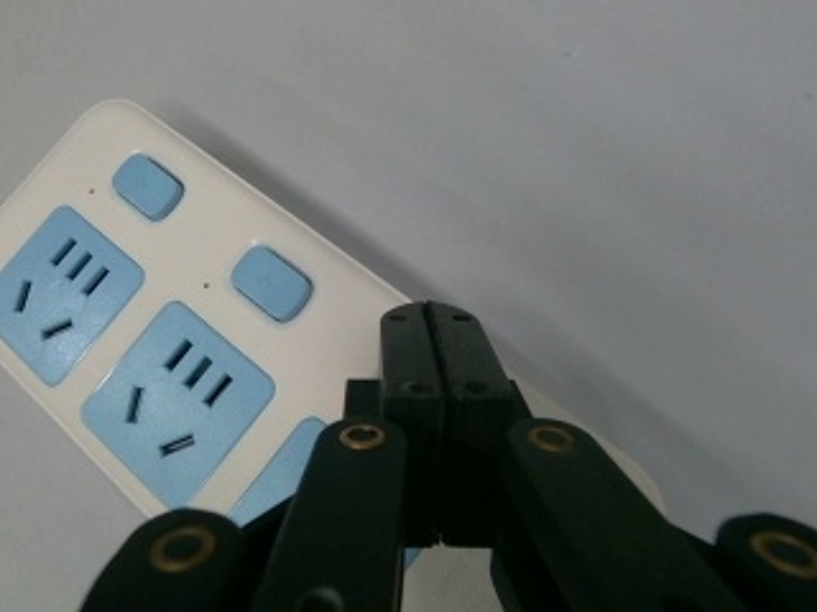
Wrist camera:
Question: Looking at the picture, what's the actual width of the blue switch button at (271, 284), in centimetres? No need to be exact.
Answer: 1 centimetre

